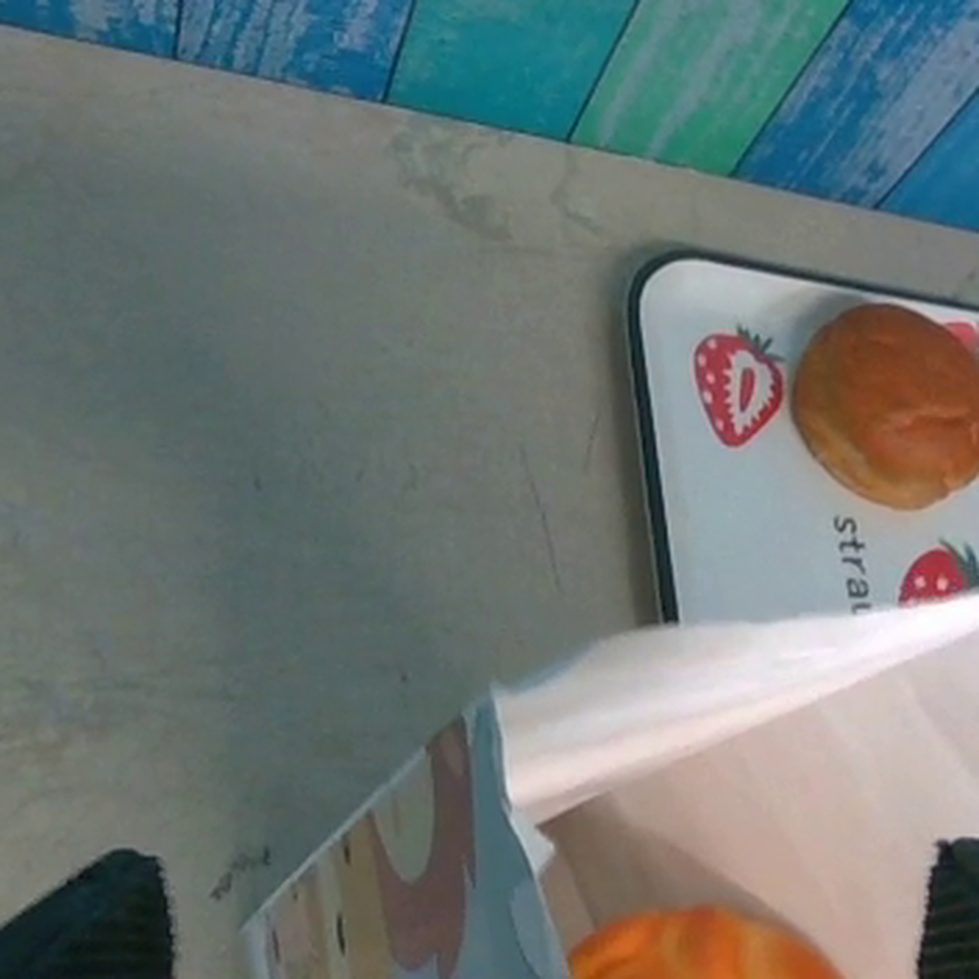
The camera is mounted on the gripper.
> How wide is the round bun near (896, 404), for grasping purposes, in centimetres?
9.2 centimetres.
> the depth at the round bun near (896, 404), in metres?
0.464 metres.
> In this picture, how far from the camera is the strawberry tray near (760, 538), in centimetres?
46.2 centimetres.
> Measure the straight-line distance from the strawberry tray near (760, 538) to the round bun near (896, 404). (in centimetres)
8.2 centimetres.
